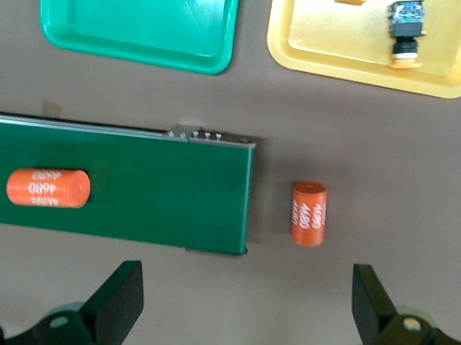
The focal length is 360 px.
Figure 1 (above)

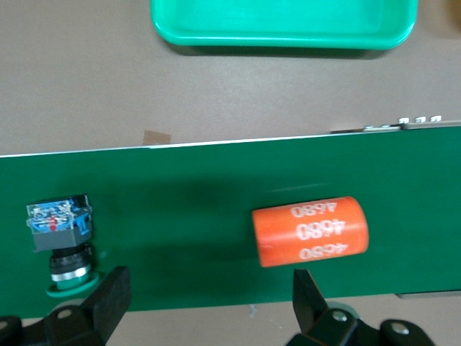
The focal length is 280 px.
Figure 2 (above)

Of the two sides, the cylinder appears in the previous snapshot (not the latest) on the left.
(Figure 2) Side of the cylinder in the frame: right.
